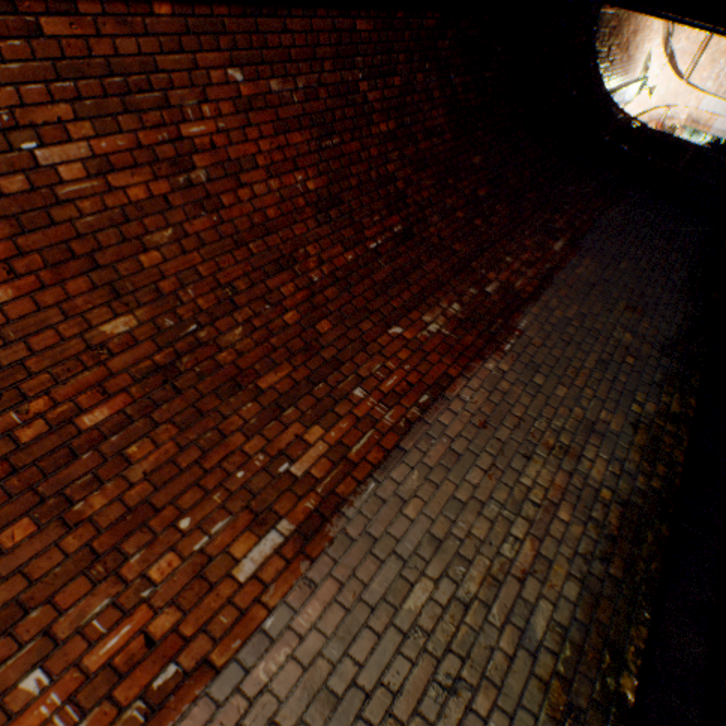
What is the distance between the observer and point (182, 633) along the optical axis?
1.96 metres

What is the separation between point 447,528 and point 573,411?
1.58 m

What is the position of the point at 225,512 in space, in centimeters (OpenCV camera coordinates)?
(-70, 77, 240)

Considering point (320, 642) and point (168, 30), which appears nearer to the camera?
point (320, 642)

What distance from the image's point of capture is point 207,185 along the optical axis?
11.1 feet

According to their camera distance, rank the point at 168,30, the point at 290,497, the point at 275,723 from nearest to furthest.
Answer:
the point at 275,723
the point at 290,497
the point at 168,30

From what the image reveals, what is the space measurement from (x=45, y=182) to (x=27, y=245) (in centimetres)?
37

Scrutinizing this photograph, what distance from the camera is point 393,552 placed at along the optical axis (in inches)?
96.4

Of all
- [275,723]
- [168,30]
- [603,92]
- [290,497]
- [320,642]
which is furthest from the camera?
[603,92]

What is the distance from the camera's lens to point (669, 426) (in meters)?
3.68

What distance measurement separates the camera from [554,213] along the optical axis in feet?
21.1

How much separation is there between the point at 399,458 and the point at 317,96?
10.4 feet

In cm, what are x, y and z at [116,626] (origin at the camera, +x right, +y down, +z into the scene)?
(-103, 111, 193)

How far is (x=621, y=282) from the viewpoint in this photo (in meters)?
5.41

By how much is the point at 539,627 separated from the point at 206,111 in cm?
375

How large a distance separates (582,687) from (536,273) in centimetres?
394

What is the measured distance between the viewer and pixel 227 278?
10.9 feet

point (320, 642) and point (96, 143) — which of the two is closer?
point (320, 642)

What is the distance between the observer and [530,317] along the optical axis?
14.7 ft

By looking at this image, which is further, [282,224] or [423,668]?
[282,224]

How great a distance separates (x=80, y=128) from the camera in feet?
9.12

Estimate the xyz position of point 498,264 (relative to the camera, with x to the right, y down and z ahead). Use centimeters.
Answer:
(140, -99, 505)

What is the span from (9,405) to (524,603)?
272cm
